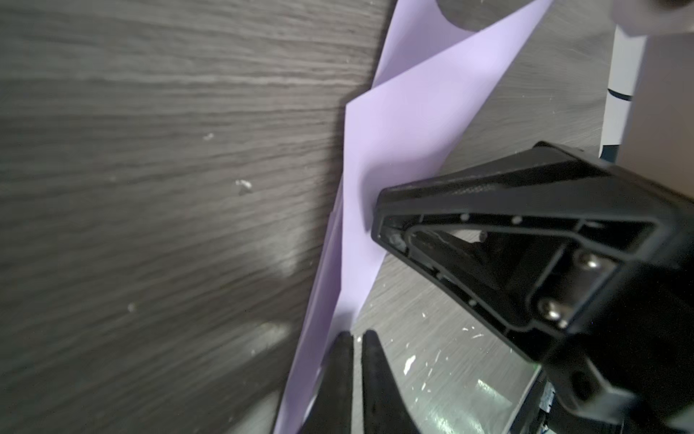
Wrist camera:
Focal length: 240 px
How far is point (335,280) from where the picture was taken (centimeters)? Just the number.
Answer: 9.7
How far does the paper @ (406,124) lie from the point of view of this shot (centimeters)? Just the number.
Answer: 10.3
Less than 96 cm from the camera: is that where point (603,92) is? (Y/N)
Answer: Y.
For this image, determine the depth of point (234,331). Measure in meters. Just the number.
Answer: 0.078
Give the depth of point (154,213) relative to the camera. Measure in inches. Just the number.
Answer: 2.4
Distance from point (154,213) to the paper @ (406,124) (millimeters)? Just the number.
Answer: 91
